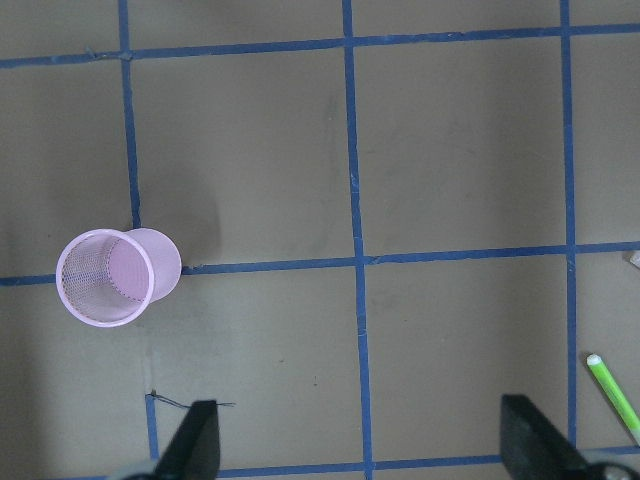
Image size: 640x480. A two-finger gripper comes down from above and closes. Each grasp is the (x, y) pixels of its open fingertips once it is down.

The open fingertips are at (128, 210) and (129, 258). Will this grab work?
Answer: Yes

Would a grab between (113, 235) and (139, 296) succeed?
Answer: No

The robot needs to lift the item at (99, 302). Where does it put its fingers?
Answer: [[95, 222], [119, 284]]

